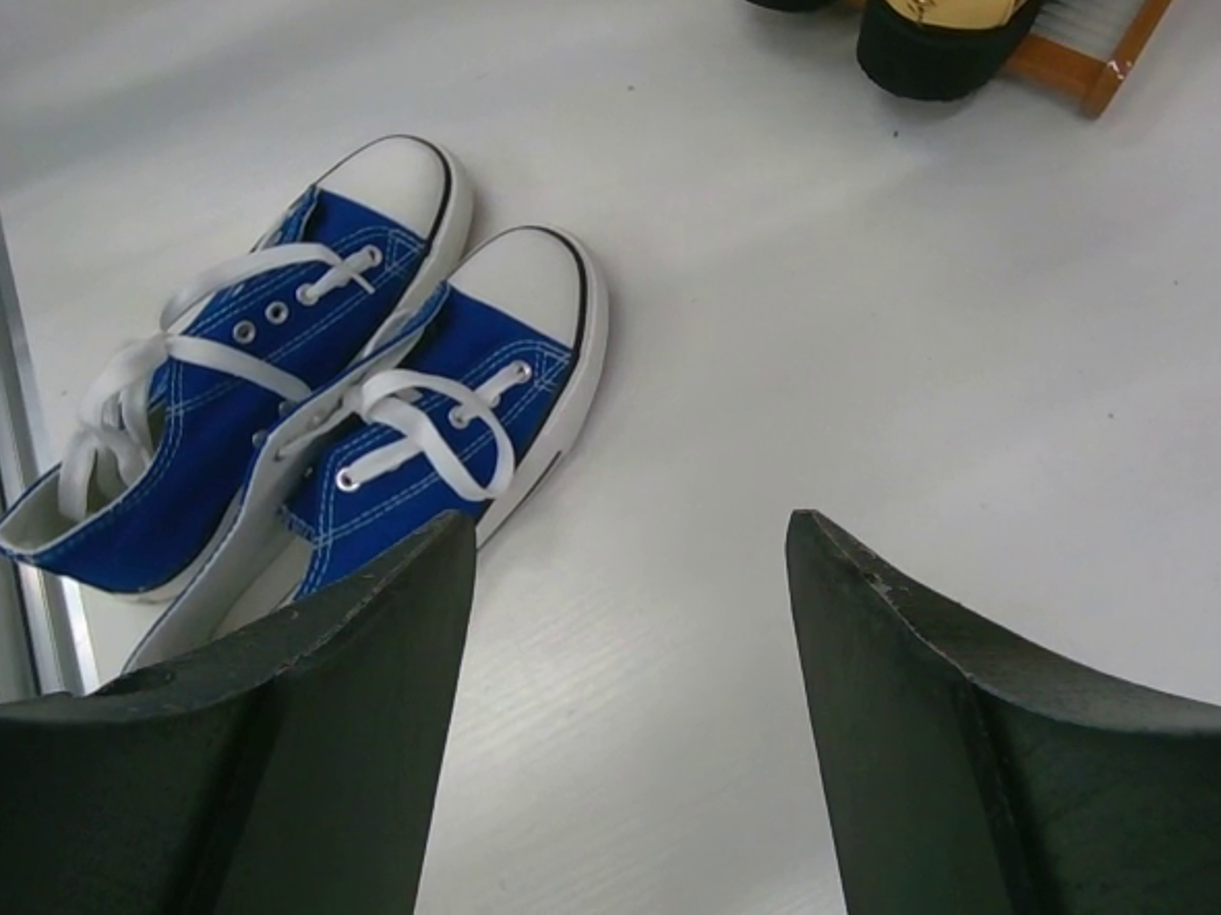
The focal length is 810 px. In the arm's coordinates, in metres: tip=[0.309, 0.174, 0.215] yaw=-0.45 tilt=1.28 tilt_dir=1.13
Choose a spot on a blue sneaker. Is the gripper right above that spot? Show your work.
Blue sneaker: pixel (280, 319)
Where the gripper would land: (653, 665)
Error right in the picture ≈ -0.153 m
Error up in the picture ≈ 0.132 m
Picture right, in the arm's axes = (cos(yaw), sin(yaw)) = (cos(-0.45), sin(-0.45)) = (0.900, -0.435)
Picture up, in the arm's axes = (-sin(yaw), cos(yaw)) = (0.435, 0.900)
Move = error right · picture right + error up · picture up = -0.153 · (0.900, -0.435) + 0.132 · (0.435, 0.900) = (-0.080, 0.185) m
Goal = tip + move = (0.309, 0.174) + (-0.080, 0.185) = (0.229, 0.359) m
Length of the move = √((-0.080)² + 0.185²) = 0.202 m
Lined up (within 0.02 m)? 0.202 ≥ 0.02, so no
